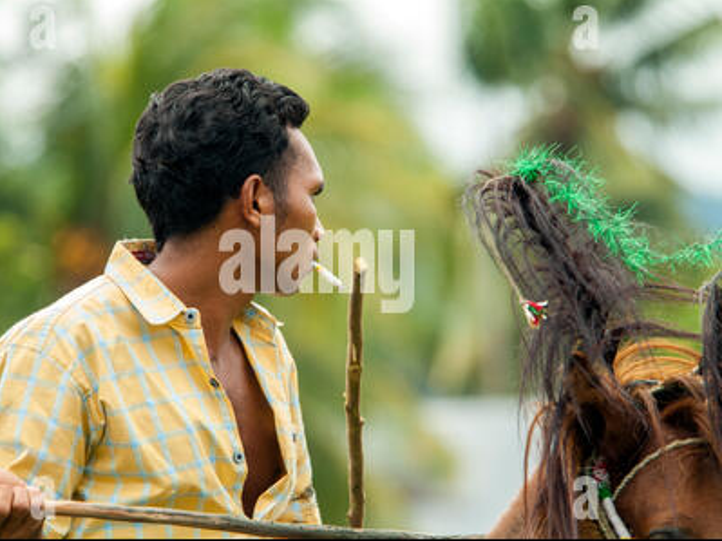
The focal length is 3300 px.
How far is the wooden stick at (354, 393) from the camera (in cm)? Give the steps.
Edge pixels: (356, 258), (354, 527)
Real size ≈ 27.5 cm
Size in the image = √((356 - 354)² + (527 - 258)²) = 269 px
Distance from the camera = focal length · real size / size in the image = 3300 · 27.5 / 269 = 337.4 cm
